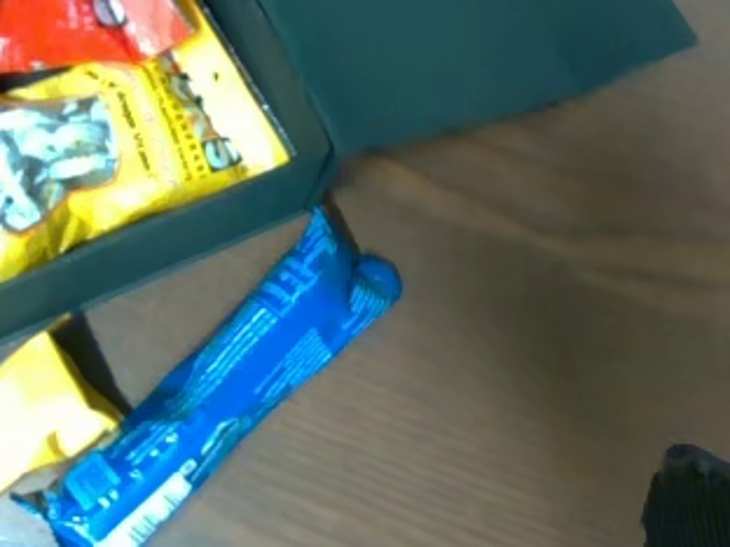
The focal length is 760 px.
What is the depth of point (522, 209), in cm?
38.3
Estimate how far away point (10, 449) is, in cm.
30.4
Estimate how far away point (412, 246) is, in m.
0.372
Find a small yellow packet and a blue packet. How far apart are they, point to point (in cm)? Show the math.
Small yellow packet: at (12, 424), depth ≈ 30.4 cm
Blue packet: at (331, 291), depth ≈ 31.8 cm
Difference in the image plane ≈ 13.9 cm
Depth difference = 31.8 − 30.4 = 1.4 cm
Distance = √(difference in the image plane² + depth difference²) = √(13.9² + 1.4²) = 14.0 cm
